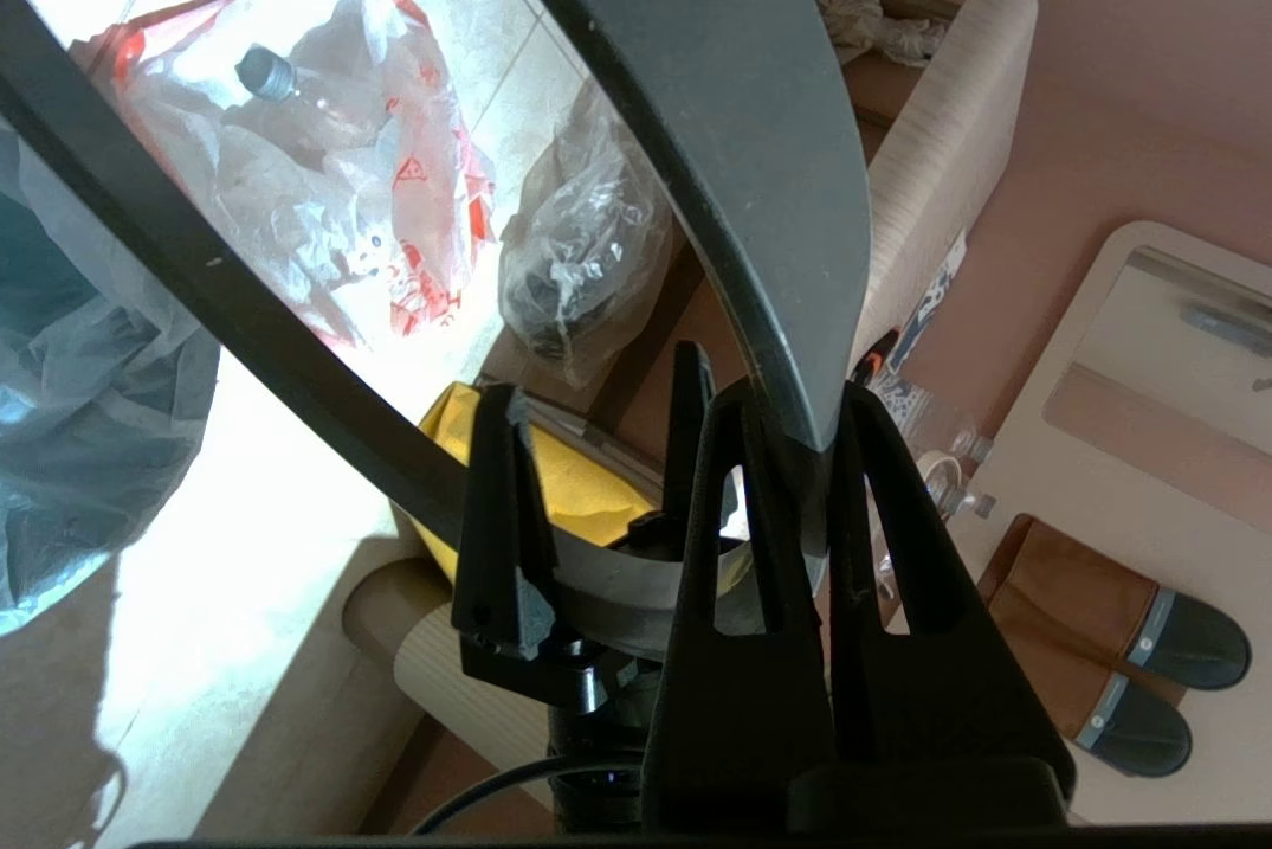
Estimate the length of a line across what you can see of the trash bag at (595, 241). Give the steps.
True size ≈ 19.3 cm
Endpoints: (522, 195), (661, 283)
Size in pixels = √((661 - 522)² + (283 - 195)²) = 165 px
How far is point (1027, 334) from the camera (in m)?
1.062
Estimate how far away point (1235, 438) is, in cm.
99.4
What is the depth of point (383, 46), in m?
0.547
